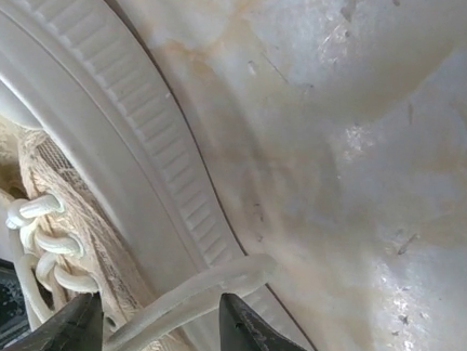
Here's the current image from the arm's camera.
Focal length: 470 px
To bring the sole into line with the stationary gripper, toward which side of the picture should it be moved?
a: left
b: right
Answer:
b: right
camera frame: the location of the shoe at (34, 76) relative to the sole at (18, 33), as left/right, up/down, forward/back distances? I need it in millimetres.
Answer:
right 4 millimeters, then down 12 millimeters, then forward 1 millimeter
